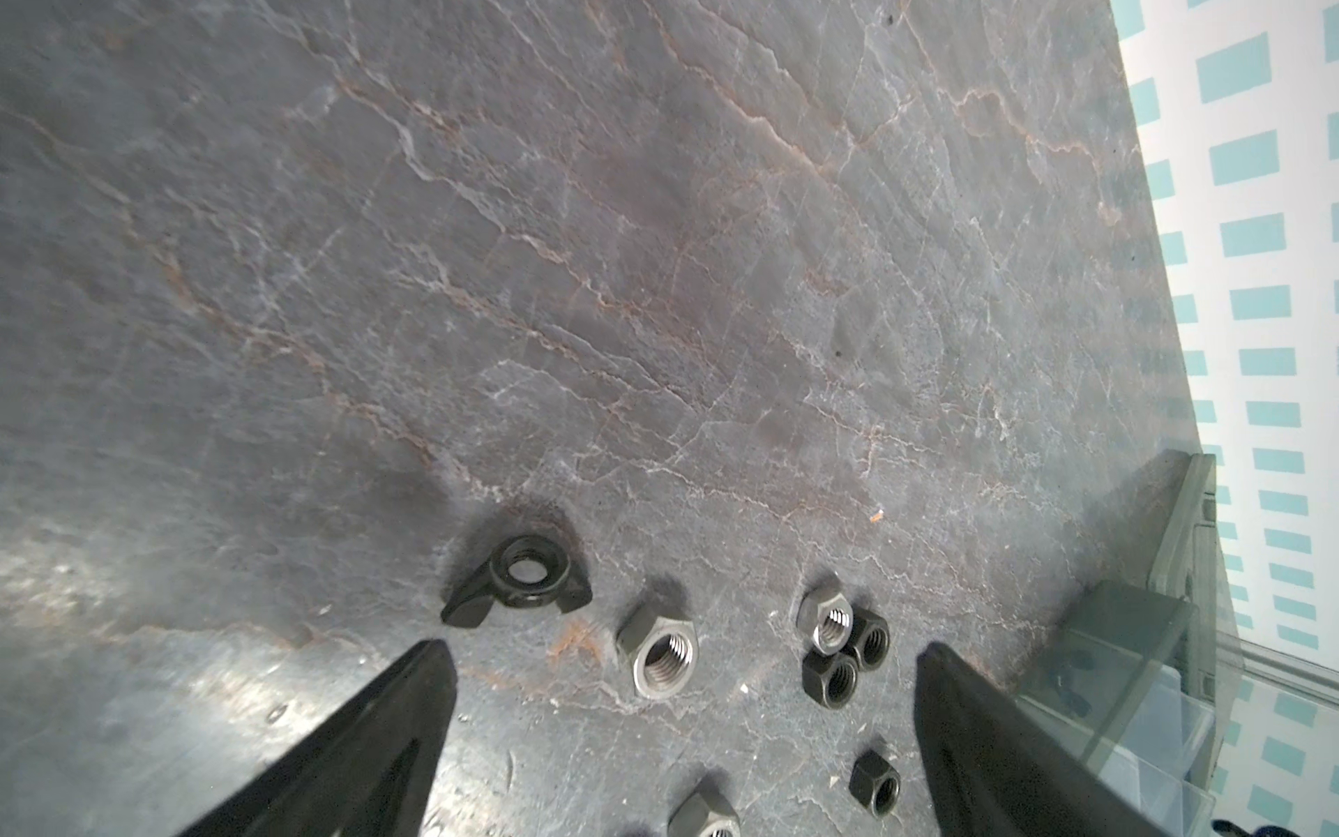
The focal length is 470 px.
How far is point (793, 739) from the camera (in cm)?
19.4
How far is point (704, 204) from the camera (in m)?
0.156
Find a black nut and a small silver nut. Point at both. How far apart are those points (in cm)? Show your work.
Black nut: pixel (830, 675), depth ≈ 18.6 cm
Small silver nut: pixel (657, 637), depth ≈ 14.3 cm
Offset across the image ≈ 7.5 cm
Depth offset = 18.6 - 14.3 = 4.3 cm
Distance = sqrt(offset across the image^2 + depth offset^2) = sqrt(7.5^2 + 4.3^2) = 8.6 cm
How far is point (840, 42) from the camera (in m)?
0.181
